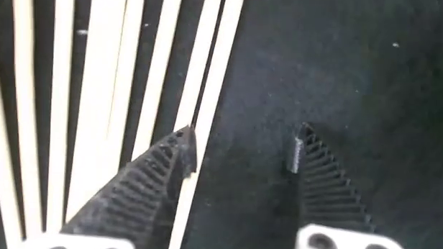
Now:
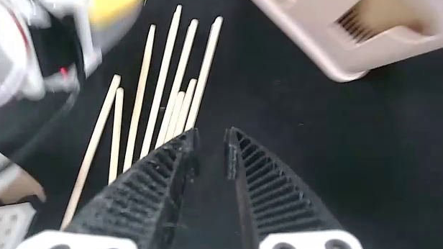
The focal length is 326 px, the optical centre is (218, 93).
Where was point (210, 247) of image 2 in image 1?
out of view
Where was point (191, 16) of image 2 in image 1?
out of view
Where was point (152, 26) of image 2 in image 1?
out of view
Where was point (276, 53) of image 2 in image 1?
out of view
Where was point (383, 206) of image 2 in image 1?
out of view
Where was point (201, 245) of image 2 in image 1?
out of view
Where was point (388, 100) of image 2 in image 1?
out of view
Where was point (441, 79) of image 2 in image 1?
out of view
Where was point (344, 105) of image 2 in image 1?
out of view
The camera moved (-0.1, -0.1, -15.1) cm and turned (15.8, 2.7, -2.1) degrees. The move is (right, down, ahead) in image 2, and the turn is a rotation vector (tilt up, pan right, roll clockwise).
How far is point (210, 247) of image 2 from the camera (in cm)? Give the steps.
In image 1: out of view, so can't triangulate
Estimated depth ≈ 26.2 cm
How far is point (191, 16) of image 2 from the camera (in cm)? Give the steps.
In image 1: out of view, so can't triangulate
Estimated depth ≈ 27.8 cm
